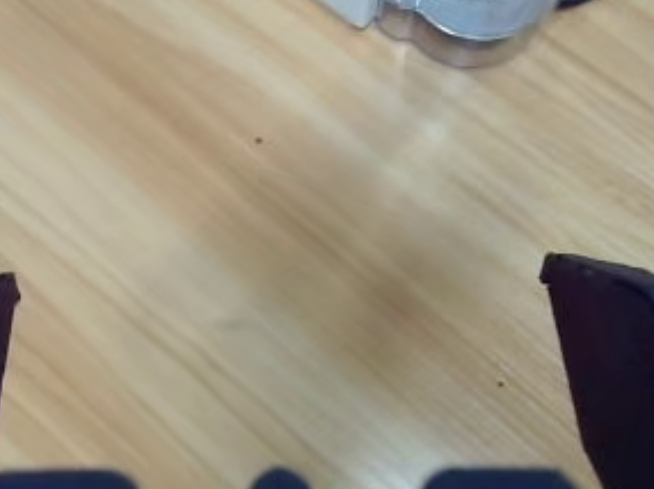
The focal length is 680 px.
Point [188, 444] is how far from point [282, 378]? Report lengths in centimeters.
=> 5.2 centimeters
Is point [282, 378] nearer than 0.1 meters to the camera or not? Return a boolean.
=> false
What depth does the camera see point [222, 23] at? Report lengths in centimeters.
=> 35.2 centimeters
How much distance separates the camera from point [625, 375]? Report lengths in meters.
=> 0.096 meters
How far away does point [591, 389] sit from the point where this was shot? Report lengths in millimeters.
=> 106 millimeters
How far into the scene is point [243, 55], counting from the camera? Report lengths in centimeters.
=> 34.7 centimeters
